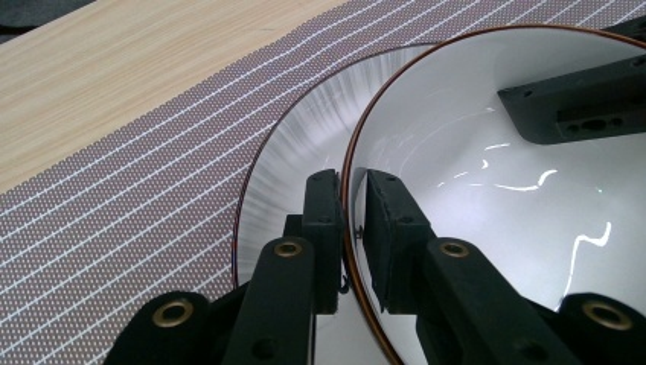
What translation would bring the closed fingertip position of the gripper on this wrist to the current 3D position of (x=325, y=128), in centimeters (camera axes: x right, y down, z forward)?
(-0.8, -3.3, 4.1)

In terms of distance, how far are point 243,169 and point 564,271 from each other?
0.150 m

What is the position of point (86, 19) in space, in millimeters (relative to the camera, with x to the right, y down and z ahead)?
(-158, -110, 219)

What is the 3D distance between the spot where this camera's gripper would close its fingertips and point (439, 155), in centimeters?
4.7

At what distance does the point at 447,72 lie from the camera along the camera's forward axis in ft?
0.326

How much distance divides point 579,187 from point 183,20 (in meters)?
0.238

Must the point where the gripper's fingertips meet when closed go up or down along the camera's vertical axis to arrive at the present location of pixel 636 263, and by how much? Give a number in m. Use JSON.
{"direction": "down", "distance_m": 0.023}

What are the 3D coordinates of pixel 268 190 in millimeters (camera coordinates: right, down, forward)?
(-22, 3, 137)

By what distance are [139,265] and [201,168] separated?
0.054 metres

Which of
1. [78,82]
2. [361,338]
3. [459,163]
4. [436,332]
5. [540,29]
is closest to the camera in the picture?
[436,332]

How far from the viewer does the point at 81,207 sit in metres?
0.164

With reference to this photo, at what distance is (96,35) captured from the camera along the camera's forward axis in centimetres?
21.2

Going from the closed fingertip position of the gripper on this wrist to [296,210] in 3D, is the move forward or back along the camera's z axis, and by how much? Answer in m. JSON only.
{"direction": "forward", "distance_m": 0.028}

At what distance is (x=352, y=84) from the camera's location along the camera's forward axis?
0.509 ft

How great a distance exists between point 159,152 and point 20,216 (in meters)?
0.073

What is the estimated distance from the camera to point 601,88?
0.083 m

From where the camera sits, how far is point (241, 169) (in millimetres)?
169

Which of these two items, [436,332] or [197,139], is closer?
[436,332]

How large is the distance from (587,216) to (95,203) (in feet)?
0.738

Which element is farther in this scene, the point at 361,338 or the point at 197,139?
the point at 197,139

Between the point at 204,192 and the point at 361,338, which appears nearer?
the point at 361,338

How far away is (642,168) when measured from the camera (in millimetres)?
119

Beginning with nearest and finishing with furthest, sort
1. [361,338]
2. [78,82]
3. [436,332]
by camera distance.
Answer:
[436,332], [361,338], [78,82]

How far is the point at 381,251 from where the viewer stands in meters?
0.080

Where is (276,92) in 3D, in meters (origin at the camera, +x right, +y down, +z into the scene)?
(-0.026, -0.052, 0.187)

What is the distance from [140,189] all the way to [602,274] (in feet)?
0.684

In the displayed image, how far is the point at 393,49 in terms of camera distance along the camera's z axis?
0.156 meters
